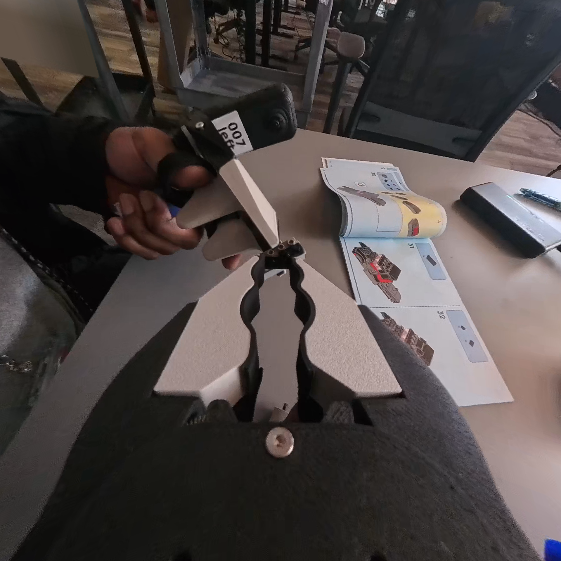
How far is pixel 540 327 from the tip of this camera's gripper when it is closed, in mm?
316

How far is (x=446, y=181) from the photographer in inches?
15.51

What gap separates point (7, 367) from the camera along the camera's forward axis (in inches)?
8.72

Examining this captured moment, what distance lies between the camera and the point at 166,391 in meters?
0.064

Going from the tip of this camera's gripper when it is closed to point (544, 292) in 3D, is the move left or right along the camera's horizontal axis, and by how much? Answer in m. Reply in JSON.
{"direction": "right", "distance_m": 0.325}

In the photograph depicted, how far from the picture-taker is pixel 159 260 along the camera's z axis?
254mm

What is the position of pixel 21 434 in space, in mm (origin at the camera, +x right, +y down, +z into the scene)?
(-182, 108, 165)

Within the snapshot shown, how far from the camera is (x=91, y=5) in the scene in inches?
125.61

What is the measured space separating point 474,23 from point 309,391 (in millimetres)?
932

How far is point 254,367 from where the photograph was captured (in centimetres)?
7.7

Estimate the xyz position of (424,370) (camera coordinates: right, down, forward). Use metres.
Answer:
(0.044, 0.027, 0.071)

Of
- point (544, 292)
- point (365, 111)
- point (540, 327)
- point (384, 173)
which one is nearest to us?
point (540, 327)

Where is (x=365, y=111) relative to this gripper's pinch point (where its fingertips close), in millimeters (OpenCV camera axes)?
(301, -577, 672)

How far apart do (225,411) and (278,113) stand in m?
0.246

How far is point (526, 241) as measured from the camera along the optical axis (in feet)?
1.021

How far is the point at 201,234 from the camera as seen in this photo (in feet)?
0.723

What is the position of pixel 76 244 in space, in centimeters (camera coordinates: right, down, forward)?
(-34.5, -6.0, 39.7)

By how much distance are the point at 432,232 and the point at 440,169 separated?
20.0 centimetres

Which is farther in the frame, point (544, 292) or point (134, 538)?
point (544, 292)

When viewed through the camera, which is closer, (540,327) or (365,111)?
(540,327)

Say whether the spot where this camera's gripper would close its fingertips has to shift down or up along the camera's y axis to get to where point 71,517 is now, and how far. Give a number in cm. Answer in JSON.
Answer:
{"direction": "down", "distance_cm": 5.8}

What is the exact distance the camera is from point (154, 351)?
74mm

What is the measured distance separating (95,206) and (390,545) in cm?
31.8

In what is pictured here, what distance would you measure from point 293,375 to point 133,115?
196.2cm

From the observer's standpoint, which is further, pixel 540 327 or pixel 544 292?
pixel 544 292

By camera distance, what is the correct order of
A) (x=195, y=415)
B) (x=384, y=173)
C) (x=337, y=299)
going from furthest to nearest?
1. (x=384, y=173)
2. (x=337, y=299)
3. (x=195, y=415)

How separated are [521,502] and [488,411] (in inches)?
2.36
